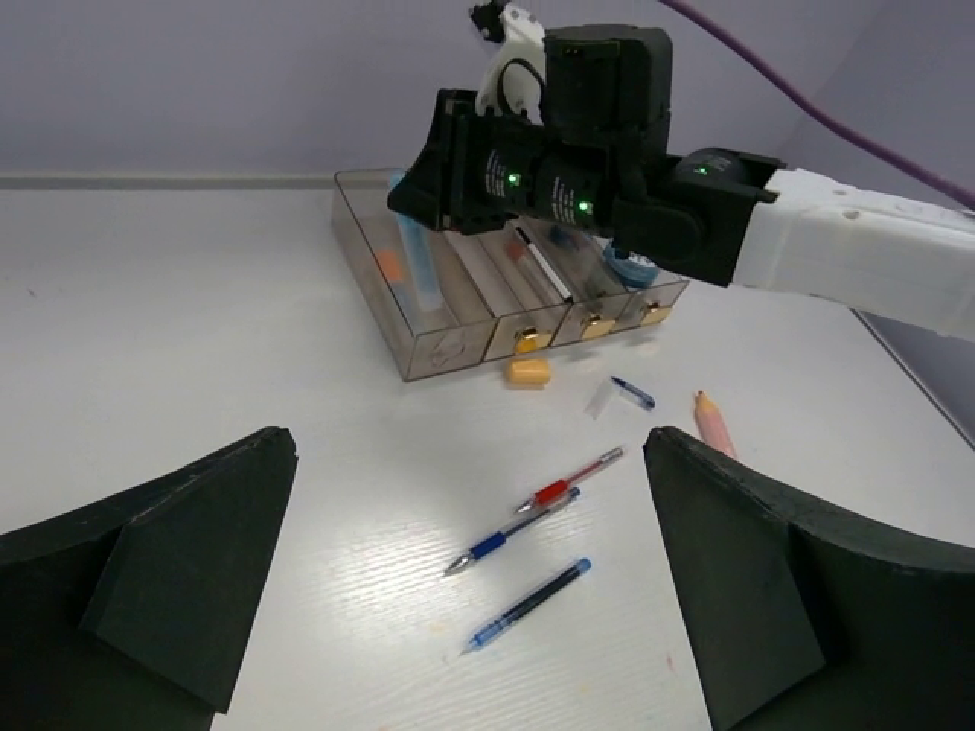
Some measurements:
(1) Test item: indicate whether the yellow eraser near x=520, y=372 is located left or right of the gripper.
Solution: right
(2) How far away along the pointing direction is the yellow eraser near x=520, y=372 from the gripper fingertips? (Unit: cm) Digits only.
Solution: 26.7
